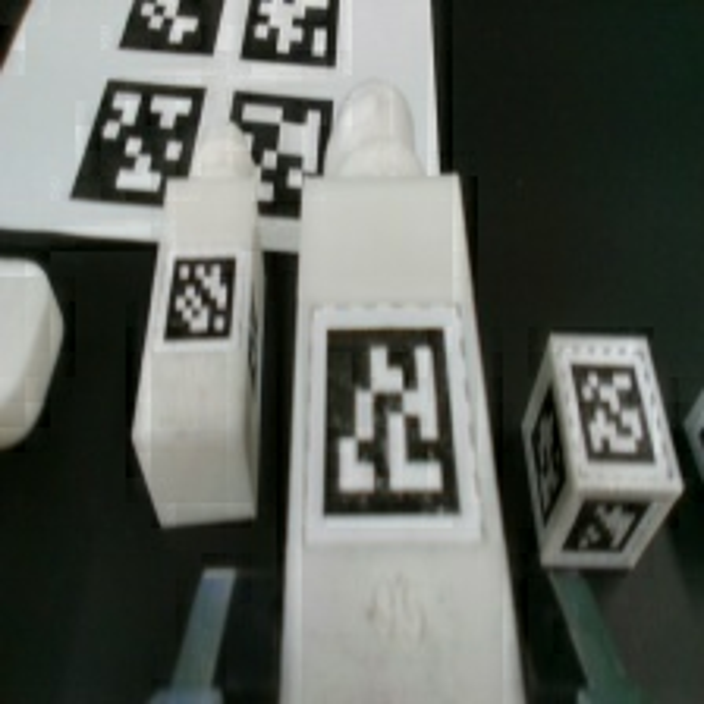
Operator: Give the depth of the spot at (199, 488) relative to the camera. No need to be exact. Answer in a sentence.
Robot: The range from the camera to the spot at (199, 488) is 15 centimetres.
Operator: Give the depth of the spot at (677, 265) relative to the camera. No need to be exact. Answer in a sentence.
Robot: The range from the camera to the spot at (677, 265) is 21 centimetres.
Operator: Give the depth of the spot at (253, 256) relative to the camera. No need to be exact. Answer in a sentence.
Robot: The range from the camera to the spot at (253, 256) is 17 centimetres.
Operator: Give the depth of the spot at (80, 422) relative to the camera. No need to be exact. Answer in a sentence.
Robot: The range from the camera to the spot at (80, 422) is 17 centimetres.
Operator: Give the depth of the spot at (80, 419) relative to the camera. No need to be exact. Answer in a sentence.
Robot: The range from the camera to the spot at (80, 419) is 17 centimetres.
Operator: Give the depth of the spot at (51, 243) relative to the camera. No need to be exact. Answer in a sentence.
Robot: The range from the camera to the spot at (51, 243) is 20 centimetres.
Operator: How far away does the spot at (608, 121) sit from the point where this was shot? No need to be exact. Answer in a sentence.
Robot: The distance from the camera to the spot at (608, 121) is 24 centimetres.
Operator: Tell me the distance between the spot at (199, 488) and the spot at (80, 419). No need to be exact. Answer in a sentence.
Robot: The actual distance between the spot at (199, 488) and the spot at (80, 419) is close to 5 centimetres.
